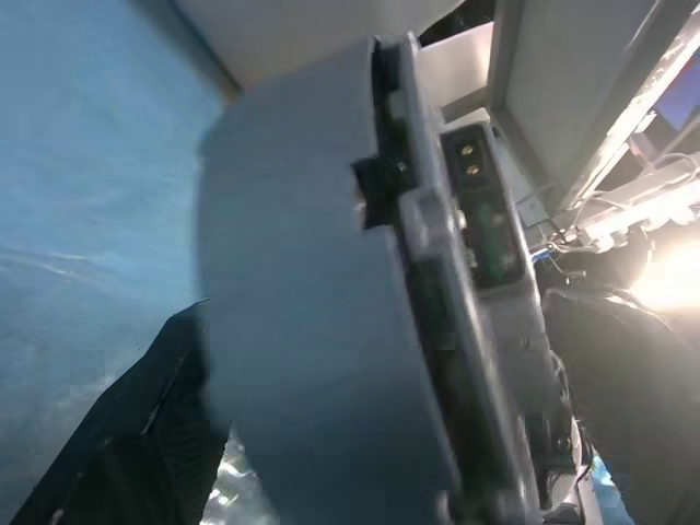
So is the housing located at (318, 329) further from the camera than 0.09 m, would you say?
No.
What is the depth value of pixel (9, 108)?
~0.162 m.
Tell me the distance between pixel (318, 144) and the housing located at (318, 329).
~0.026 m.
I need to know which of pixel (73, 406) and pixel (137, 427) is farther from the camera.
Pixel (73, 406).
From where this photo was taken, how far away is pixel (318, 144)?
~0.062 m.
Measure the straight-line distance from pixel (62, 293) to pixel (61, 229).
~0.029 m.
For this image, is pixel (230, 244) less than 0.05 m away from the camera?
No.
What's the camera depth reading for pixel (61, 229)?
~0.160 m.
